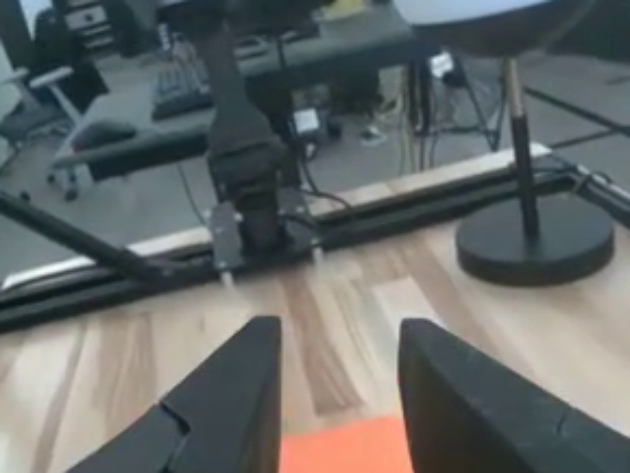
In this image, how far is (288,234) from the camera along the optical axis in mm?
829

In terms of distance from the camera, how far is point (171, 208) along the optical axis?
10.992ft

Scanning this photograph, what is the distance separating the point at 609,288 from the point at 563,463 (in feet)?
2.057

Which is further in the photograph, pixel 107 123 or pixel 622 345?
pixel 107 123

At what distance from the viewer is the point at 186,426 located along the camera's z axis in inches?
2.74

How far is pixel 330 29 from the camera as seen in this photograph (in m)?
1.467

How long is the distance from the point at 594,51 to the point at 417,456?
15.788ft

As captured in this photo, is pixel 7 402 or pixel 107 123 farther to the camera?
pixel 107 123

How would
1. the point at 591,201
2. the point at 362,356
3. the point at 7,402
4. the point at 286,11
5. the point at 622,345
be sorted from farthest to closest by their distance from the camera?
1. the point at 591,201
2. the point at 7,402
3. the point at 362,356
4. the point at 622,345
5. the point at 286,11

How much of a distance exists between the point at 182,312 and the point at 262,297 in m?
0.090

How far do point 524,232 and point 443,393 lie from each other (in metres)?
0.661

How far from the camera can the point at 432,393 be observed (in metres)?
0.090

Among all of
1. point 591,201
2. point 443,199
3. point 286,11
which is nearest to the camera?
point 286,11

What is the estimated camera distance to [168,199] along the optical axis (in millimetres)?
3451

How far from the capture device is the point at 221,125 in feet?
2.478

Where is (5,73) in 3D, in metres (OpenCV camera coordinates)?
(-2.161, -1.140, 4.793)

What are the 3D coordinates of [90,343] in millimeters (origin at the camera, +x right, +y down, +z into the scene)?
(-238, 113, 739)

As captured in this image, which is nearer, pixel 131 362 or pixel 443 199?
pixel 131 362

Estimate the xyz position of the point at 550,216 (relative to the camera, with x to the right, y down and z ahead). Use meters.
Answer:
(0.241, -0.020, 0.742)

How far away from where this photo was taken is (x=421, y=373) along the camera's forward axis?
0.094m

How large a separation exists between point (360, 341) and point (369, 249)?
0.613 ft

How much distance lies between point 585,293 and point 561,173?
245 mm

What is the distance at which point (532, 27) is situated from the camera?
1.934 feet
